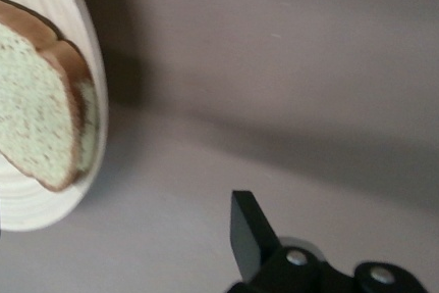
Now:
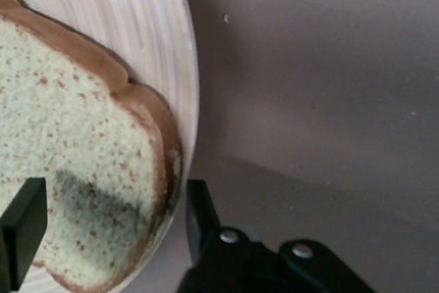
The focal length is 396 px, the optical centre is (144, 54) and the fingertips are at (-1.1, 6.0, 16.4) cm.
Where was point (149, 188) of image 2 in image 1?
[67, 110]
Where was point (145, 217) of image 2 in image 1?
[70, 131]
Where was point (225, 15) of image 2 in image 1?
out of view
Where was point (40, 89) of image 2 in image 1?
[2, 52]
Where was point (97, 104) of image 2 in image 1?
[30, 58]
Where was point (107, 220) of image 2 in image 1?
[53, 136]
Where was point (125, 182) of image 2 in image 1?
[55, 108]
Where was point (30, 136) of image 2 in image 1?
[5, 86]
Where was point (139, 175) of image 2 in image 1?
[60, 102]
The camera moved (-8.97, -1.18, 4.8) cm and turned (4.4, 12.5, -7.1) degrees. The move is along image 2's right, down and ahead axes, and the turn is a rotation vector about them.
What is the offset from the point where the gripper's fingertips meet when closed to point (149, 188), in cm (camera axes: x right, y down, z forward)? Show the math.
In image 1: (67, 110)
Lens distortion: small
With the camera's turn undone = (67, 110) rotated by (-4.4, -12.5, 7.1) degrees = (-39, 130)
Disparity in x = -39 - 149 = -188 px
Pixels from centre = -39 - 144 = -183 px
Depth = (focal length * move right - pixels from centre * move ahead) / disparity = (396 * (-8.97) - (-183) * 4.8) / (-188) = (-3552.12 - (-878.4)) / (-188) = -2673.72 / (-188) = 14.2 cm
Right of the camera = (x - centre x) * depth / focal length = (149 - 144) * 14.2 / 396 = 0.2 cm
Down from the camera = (y - centre y) * depth / focal length = (188 - 54) * 14.2 / 396 = 4.8 cm
From the fingertips = (right, down, depth) - fingertips = (0.2, 4.8, 14.2) - (-1.1, 6.0, 16.4) = (1.3, -1.2, -2.2) cm
Would closing now pinch that exact spot? maybe
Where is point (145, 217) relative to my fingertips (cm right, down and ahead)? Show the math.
In image 1: (70, 131)
Lens distortion: small
With the camera's turn undone = (70, 131) rotated by (-4.4, -12.5, 7.1) degrees = (-39, 154)
Disparity in x = -39 - 145 = -184 px
Pixels from centre = -39 - 144 = -183 px
Depth = (focal length * move right - pixels from centre * move ahead) / disparity = (396 * (-8.97) - (-183) * 4.8) / (-184) = (-3552.12 - (-878.4)) / (-184) = -2673.72 / (-184) = 14.5 cm
Right of the camera = (x - centre x) * depth / focal length = (145 - 144) * 14.5 / 396 = 0.0 cm
Down from the camera = (y - centre y) * depth / focal length = (217 - 54) * 14.5 / 396 = 6.0 cm
From the fingertips = (right, down, depth) - fingertips = (0.0, 6.0, 14.5) - (-1.1, 6.0, 16.4) = (1.1, 0.0, -1.9) cm
Would closing now pinch that exact spot? yes
